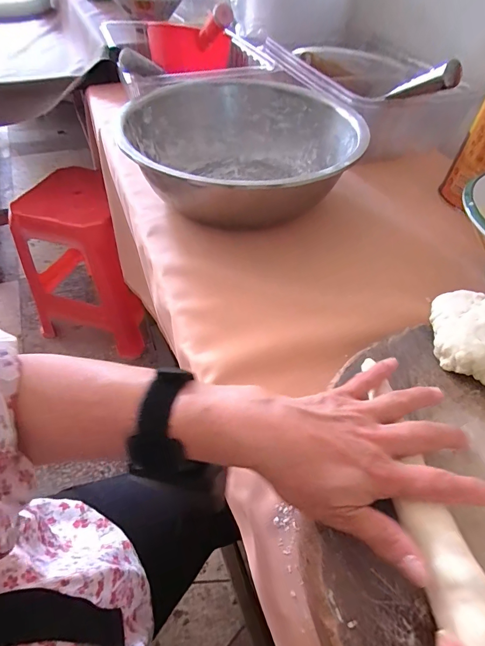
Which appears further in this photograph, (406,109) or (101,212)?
(101,212)

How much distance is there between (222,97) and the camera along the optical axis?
614 mm

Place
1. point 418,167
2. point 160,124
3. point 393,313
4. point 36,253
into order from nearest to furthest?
point 393,313, point 160,124, point 418,167, point 36,253

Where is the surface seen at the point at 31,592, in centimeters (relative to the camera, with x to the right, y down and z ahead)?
(-13.8, 17.7, 23.8)

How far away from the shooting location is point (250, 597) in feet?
2.644

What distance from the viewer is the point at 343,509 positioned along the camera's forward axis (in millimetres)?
211

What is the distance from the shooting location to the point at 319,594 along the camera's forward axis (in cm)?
21.6

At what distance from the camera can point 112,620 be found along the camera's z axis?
0.952ft

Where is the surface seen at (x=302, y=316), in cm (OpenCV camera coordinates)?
(6.5, -0.7, 39.6)

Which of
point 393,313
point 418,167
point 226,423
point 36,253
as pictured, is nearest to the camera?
point 226,423

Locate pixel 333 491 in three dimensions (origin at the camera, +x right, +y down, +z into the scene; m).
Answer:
(0.053, 0.098, 0.211)

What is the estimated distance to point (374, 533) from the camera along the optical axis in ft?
0.688

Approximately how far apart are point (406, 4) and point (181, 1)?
0.553 meters

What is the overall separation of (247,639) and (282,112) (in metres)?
1.032

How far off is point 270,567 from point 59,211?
3.095 ft

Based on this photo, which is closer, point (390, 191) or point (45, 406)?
point (45, 406)

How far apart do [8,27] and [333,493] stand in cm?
180.8

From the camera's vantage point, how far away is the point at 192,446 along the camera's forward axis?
0.223 metres

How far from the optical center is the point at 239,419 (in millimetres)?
220

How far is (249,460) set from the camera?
0.711ft

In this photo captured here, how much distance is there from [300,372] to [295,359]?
0.046 ft

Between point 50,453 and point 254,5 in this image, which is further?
point 254,5

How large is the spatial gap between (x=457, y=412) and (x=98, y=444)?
0.274 meters
